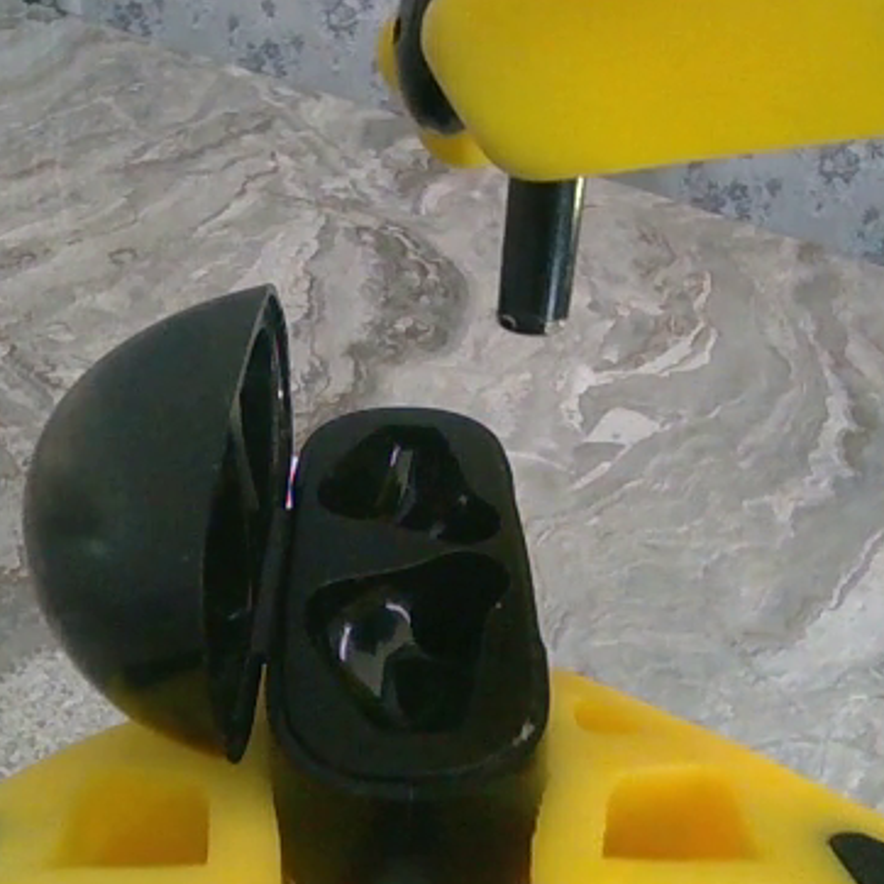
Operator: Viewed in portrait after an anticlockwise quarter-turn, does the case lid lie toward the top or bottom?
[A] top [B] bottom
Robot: [B] bottom
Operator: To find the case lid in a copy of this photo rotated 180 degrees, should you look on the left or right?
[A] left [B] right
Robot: [B] right
